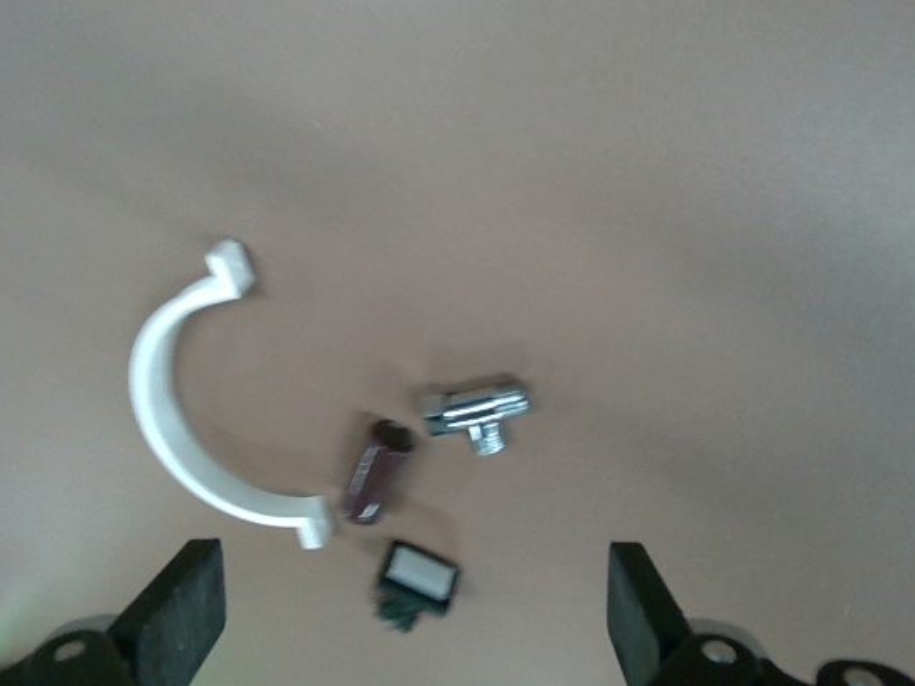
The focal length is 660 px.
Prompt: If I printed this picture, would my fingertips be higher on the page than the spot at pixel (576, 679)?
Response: Yes.

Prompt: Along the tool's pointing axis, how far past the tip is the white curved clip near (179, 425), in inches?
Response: 10.1in.

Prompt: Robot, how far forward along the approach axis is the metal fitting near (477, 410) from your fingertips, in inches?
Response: Estimated 8.0in.

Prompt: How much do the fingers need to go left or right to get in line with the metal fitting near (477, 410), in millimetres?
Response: About 22mm to the right.

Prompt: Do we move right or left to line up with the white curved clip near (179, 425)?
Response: Left, no doubt.

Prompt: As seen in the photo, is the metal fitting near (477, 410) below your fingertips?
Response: No.

